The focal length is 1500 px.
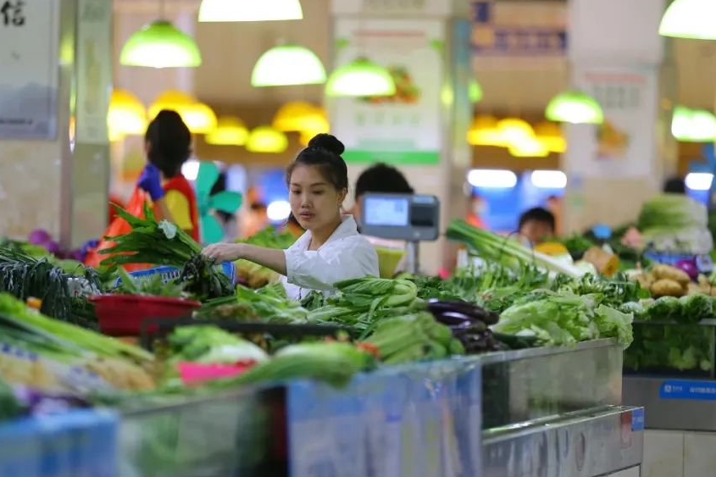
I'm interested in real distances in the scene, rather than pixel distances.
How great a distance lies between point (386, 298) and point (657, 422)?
2124 mm

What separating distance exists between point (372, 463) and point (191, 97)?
16.9m

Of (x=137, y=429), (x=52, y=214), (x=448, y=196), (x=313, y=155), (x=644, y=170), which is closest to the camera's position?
(x=137, y=429)

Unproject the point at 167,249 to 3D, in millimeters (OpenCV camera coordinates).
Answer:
(-698, 40, 5460)

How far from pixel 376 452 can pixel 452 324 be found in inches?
35.1

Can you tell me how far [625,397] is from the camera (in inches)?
259

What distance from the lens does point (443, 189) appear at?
531 inches

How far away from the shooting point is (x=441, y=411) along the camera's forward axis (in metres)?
3.97

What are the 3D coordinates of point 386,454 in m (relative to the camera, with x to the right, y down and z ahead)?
(0.07, 0.54, 3.73)

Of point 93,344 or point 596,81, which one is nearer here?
point 93,344

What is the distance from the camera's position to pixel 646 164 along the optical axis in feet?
52.6

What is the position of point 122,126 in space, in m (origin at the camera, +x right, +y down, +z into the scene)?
(-2.96, -1.40, 18.74)

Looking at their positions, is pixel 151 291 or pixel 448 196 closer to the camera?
pixel 151 291

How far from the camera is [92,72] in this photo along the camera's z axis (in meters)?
9.60

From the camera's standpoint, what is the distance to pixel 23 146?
923 centimetres

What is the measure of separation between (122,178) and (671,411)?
16471mm

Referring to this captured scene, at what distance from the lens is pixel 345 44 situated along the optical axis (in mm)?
13452

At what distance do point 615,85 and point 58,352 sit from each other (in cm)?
1320

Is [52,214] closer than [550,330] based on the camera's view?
No

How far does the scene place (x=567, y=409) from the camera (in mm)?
5094

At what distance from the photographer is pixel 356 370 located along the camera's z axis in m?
3.66

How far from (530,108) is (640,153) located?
10479mm

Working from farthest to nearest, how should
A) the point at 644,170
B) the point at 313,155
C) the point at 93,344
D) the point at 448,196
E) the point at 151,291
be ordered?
the point at 644,170, the point at 448,196, the point at 313,155, the point at 151,291, the point at 93,344
